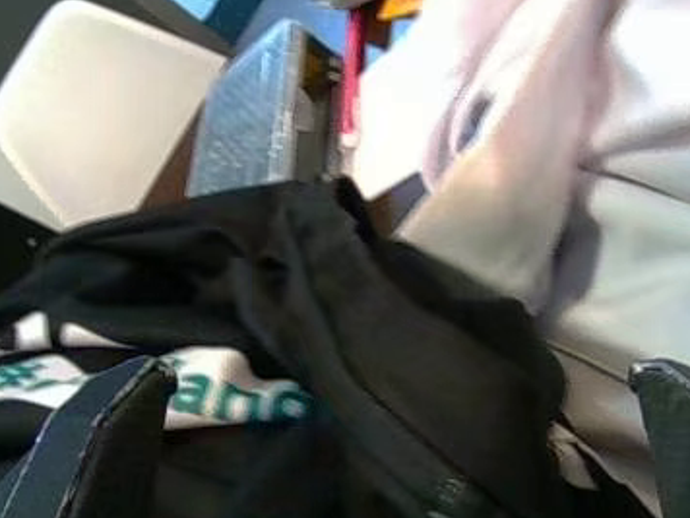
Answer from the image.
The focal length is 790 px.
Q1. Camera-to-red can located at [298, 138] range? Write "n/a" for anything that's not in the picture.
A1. n/a

